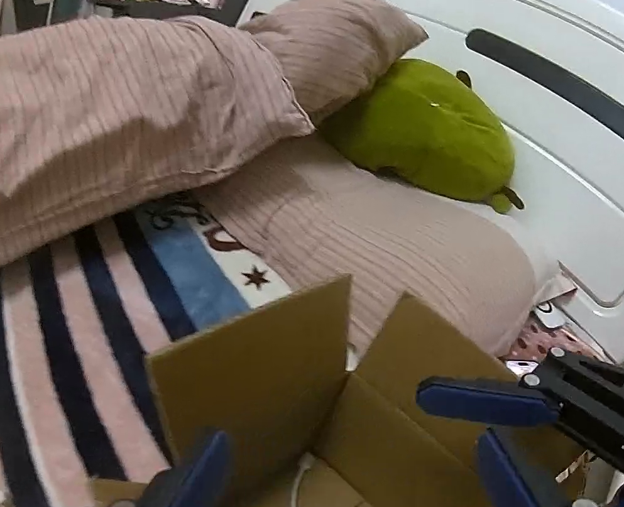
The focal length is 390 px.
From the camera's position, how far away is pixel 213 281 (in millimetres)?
441

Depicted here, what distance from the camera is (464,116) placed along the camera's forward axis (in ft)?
1.847

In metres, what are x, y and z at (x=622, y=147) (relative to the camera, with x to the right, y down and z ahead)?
(0.510, -0.214, 0.483)

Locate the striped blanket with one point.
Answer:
(10, 330)

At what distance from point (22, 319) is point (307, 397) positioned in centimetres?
31.7

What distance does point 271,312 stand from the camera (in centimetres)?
18.3

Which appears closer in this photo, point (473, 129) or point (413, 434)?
point (413, 434)

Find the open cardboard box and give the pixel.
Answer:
[254,368]

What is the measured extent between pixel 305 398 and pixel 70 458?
19.9cm

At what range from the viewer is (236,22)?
4.009 ft

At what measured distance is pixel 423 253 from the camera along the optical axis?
434mm

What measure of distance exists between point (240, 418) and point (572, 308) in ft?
2.051

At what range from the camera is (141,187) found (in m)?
0.420

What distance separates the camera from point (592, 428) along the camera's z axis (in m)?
0.107

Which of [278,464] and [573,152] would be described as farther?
[573,152]

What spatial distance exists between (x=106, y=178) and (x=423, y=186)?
1.532ft

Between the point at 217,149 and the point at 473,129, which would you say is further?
the point at 473,129

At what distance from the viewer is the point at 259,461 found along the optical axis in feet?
0.746

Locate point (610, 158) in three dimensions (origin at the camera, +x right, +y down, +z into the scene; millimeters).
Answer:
(493, -192, 502)
